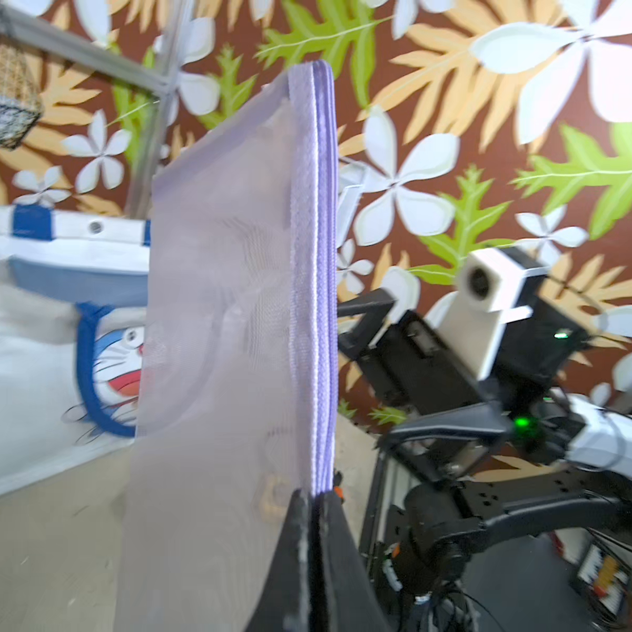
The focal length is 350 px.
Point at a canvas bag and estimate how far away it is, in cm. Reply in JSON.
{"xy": [8, 301], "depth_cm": 28.0}
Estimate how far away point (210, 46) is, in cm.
68.4
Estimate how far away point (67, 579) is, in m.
0.33
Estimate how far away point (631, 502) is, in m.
0.42
